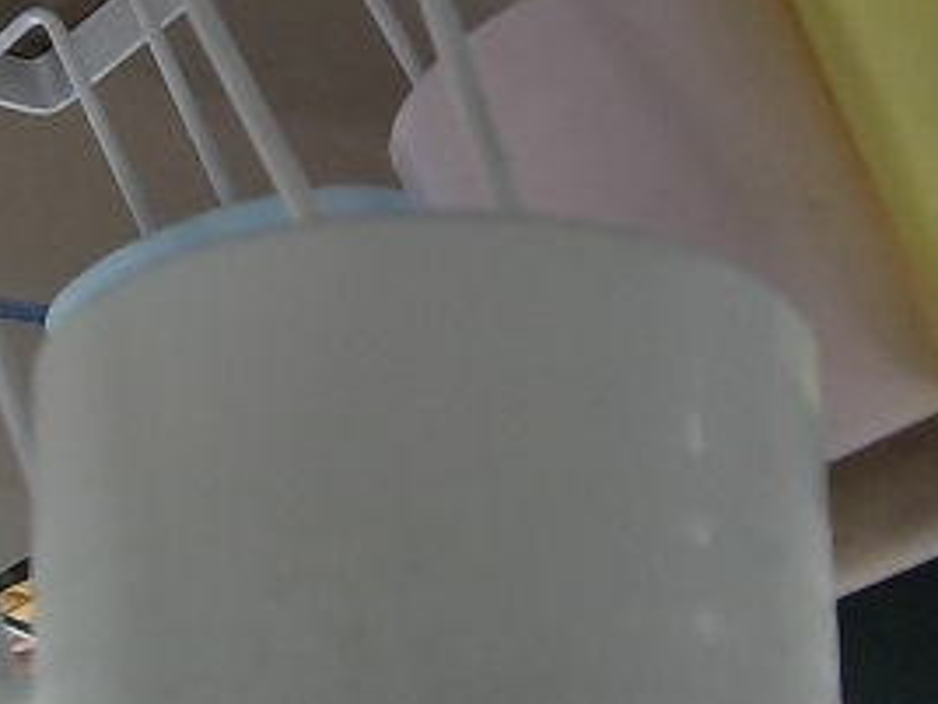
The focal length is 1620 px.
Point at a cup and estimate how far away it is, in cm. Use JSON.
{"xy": [418, 632], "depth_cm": 10.0}
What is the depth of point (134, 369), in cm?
11.3
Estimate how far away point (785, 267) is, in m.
0.218
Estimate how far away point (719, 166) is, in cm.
22.3
